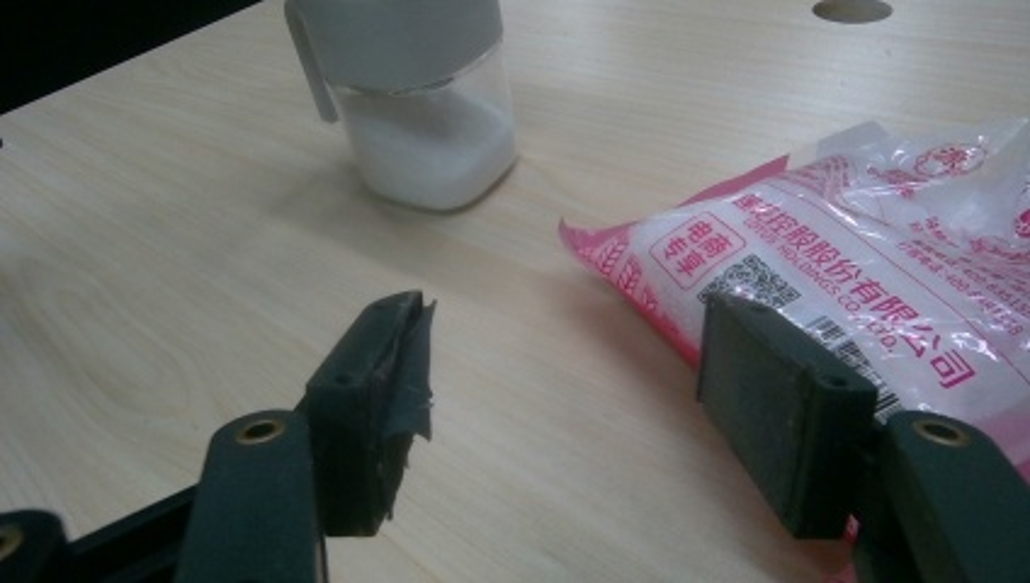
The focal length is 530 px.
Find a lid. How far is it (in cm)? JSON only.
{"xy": [392, 44], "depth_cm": 20.3}
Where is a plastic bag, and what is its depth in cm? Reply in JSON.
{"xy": [870, 239], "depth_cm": 14.7}
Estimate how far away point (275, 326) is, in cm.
23.0
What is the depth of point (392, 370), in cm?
8.1
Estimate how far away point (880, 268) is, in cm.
14.0
